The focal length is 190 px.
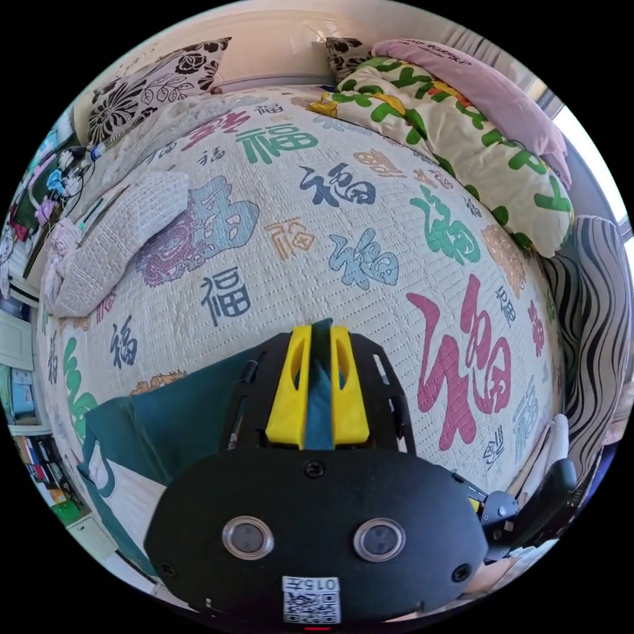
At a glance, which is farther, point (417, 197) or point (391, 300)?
point (417, 197)

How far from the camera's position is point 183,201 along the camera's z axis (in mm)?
220

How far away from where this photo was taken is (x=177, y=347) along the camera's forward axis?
0.622 feet

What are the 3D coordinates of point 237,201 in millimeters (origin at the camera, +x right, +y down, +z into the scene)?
(-131, -193, 243)

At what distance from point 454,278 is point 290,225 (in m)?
0.28

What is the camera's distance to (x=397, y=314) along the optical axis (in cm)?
22.9

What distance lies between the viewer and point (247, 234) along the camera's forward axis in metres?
0.23

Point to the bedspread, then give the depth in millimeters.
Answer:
(370, 264), 241 millimeters

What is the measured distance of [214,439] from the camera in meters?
0.17

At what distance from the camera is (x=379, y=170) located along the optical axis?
300mm

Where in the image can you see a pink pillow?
[482,83]

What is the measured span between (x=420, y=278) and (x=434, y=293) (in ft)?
0.11

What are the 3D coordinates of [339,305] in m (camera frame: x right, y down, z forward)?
(0.024, -0.021, 0.222)

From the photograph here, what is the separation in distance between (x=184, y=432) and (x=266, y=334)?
16.4 centimetres

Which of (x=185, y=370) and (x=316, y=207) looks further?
(x=316, y=207)

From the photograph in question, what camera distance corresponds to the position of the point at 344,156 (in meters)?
0.30

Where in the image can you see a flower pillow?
[148,83]

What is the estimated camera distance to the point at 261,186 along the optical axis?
25.4 cm

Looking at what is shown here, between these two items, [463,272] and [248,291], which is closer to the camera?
[248,291]

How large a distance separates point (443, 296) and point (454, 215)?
0.781 ft
